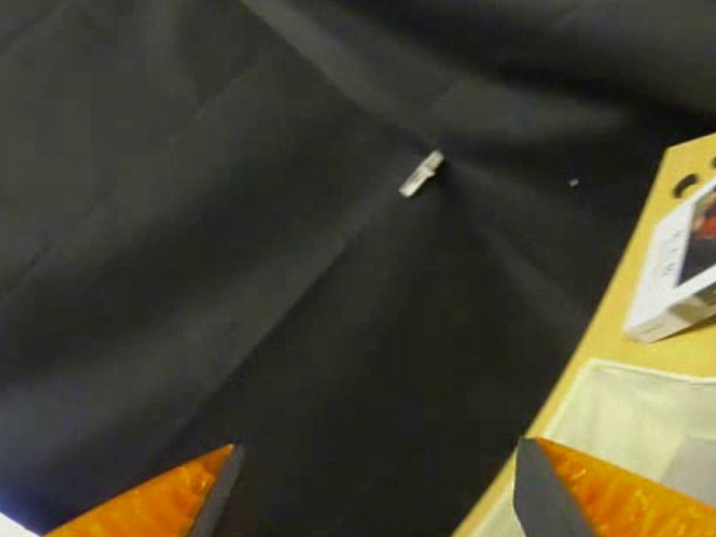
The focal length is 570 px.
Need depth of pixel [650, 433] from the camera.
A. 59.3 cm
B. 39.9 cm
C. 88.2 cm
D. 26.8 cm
B
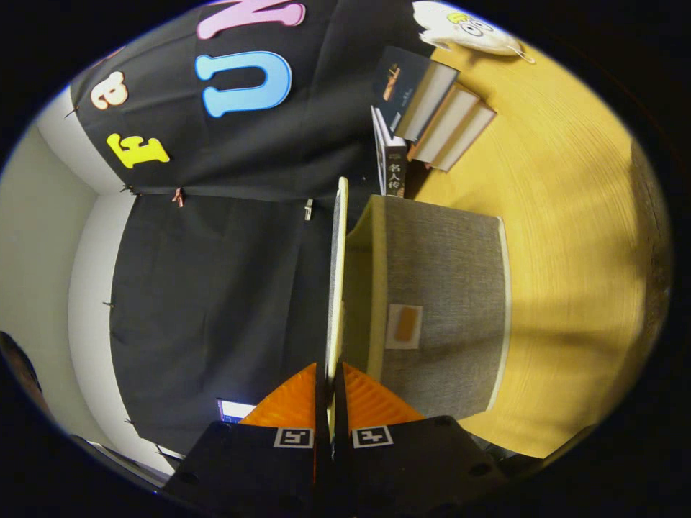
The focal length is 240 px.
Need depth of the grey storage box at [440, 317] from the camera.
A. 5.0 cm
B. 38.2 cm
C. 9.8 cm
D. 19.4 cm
D
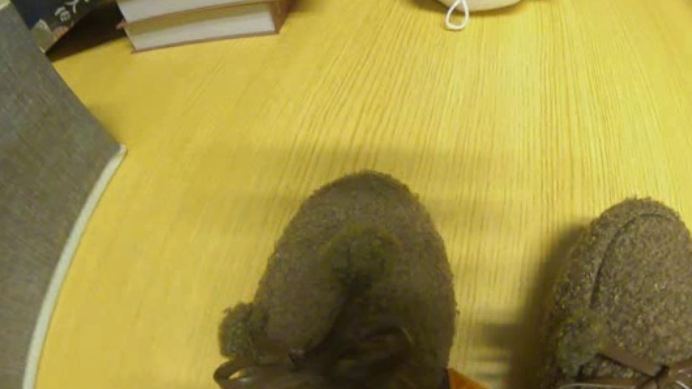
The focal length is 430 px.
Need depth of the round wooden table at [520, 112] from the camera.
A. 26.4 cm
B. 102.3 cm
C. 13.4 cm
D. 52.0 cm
A
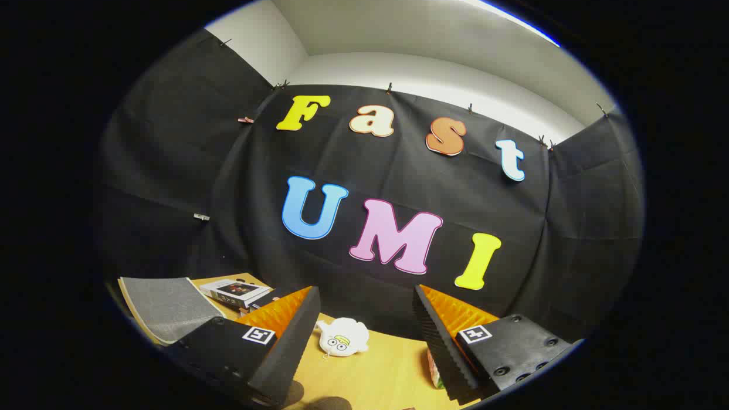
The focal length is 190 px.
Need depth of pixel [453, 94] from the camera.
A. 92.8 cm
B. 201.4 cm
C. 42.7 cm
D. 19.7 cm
A
